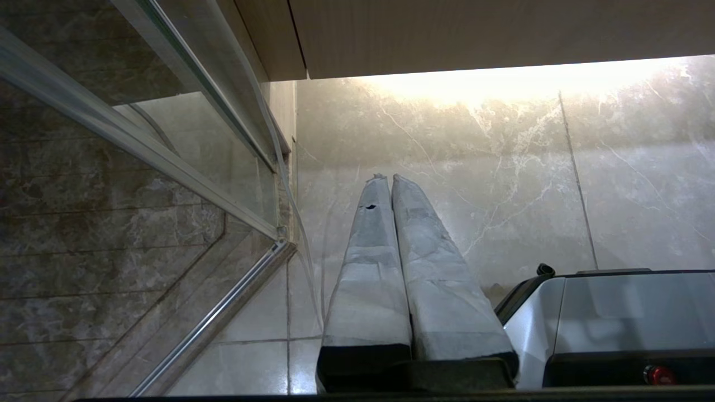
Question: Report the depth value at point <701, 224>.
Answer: 26.2in.

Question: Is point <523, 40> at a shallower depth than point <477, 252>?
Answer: Yes.

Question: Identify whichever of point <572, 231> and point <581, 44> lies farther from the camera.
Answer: Point <572, 231>.

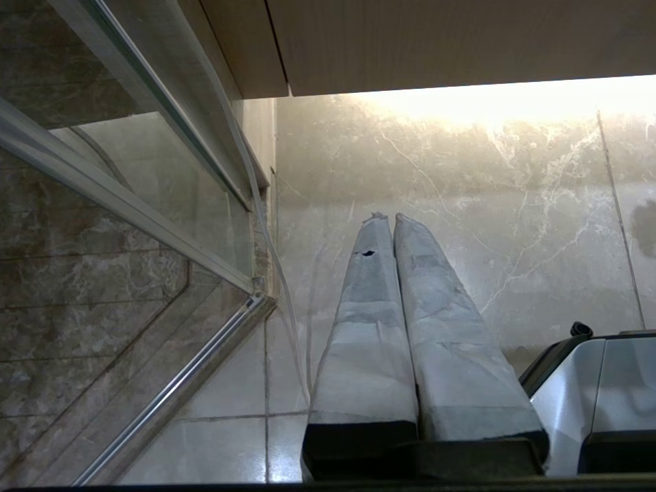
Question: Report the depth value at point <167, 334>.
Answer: 25.4in.

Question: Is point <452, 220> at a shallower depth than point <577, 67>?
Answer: No.

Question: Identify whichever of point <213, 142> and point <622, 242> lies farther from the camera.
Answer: Point <622, 242>.

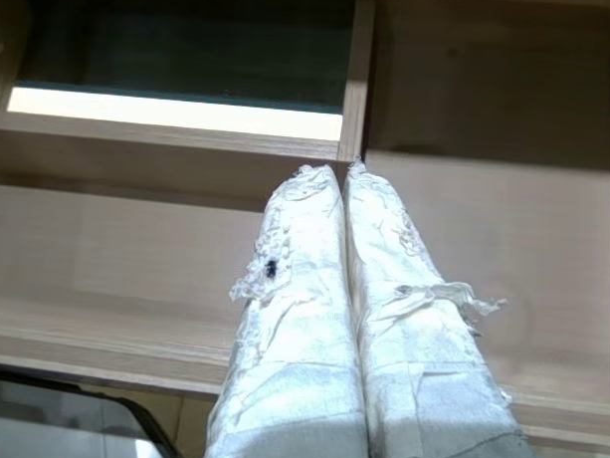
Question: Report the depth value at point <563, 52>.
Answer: 27.1in.

